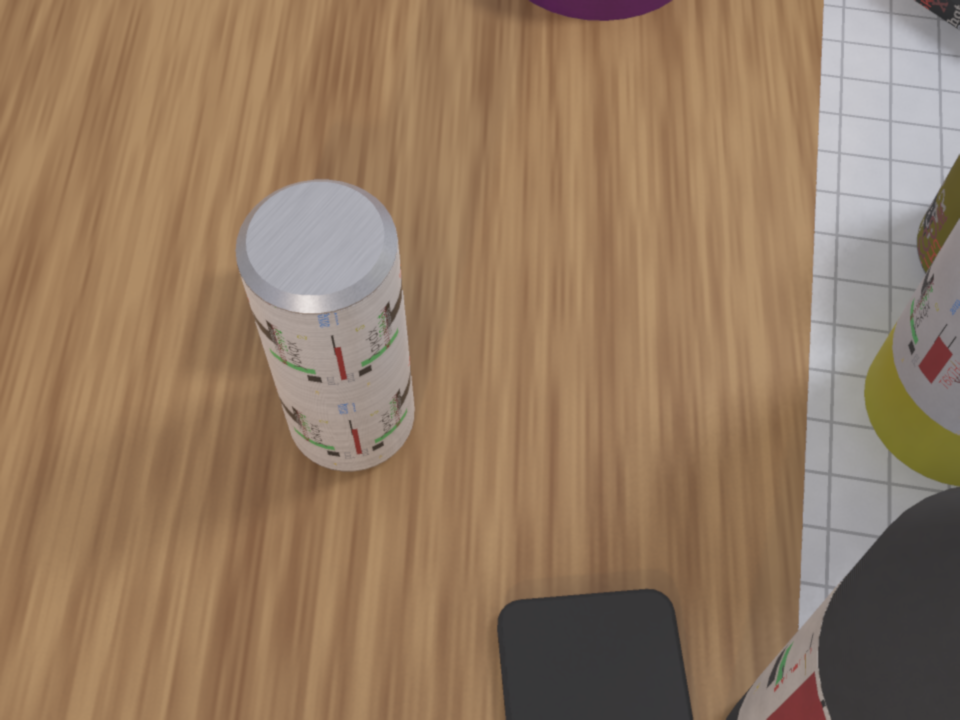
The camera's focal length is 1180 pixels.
**How far back from the lens is the spot at pixel [926, 477]?**
49 centimetres

**Checking: how far is the spot at pixel [403, 258] from my camera right now?**
54 centimetres

**Please report the distance between the lens and the can at [331, 319].**
38 centimetres

